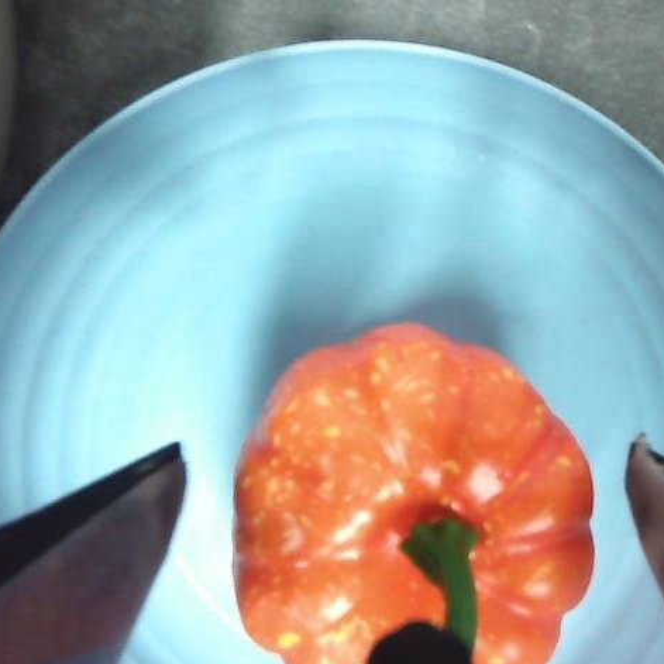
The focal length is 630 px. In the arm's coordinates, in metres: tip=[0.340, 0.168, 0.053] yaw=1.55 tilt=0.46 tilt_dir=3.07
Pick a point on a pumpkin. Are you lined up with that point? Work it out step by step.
Pumpkin: pixel (412, 501)
Spot straight below the gripper: (408, 459)
Offset right in the picture ≈ 0.000 m
Offset up in the picture ≈ -0.006 m
Picture right, in the arm's axes = (cos(yaw), sin(yaw)) = (cos(1.55), sin(1.55)) = (0.021, 1.000)
Picture up, in the arm's axes = (-sin(yaw), cos(yaw)) = (-1.000, 0.021)
Move = offset right × picture right + offset up × picture up = 0.000 × (0.021, 1.000) + (-0.006) × (-1.000, 0.021) = (0.006, 0.000) m
Goal = tip + move = (0.340, 0.168) + (0.006, 0.000) = (0.346, 0.168) m
Distance to move = √(0.006² + 0.000²) = 0.006 m
Lined up (within 0.02 m)? 0.006 < 0.02, so yes
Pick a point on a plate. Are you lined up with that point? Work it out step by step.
Plate: pixel (371, 213)
Spot straight below the gripper: (408, 459)
Offset right in the picture ≈ -0.010 m
Offset up in the picture ≈ 0.063 m
Picture right, in the arm's axes = (cos(yaw), sin(yaw)) = (cos(1.55), sin(1.55)) = (0.021, 1.000)
Picture up, in the arm's axes = (-sin(yaw), cos(yaw)) = (-1.000, 0.021)
Move = offset right × picture right + offset up × picture up = -0.010 × (0.021, 1.000) + 0.063 × (-1.000, 0.021) = (-0.063, -0.009) m
Goal = tip + move = (0.340, 0.168) + (-0.063, -0.009) = (0.277, 0.159) m
Distance to move = √((-0.063)² + (-0.009)²) = 0.064 m
Lined up (within 0.02 m)? 0.064 ≥ 0.02, so no
